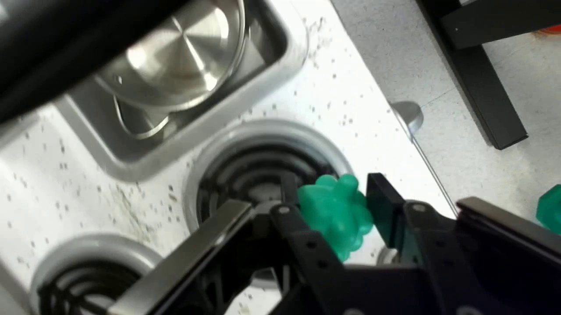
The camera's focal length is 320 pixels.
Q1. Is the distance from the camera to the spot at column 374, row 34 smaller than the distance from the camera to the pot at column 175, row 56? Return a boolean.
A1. false

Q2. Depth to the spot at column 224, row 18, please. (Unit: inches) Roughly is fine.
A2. About 9 inches.

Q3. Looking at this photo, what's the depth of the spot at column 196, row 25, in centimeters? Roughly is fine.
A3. Maybe 23 centimeters.

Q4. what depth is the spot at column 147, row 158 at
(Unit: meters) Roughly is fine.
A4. I'd estimate 0.25 meters.

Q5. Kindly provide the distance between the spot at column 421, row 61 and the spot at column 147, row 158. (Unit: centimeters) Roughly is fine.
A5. Roughly 73 centimeters in a straight line.

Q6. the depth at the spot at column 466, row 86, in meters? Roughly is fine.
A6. About 0.76 meters.

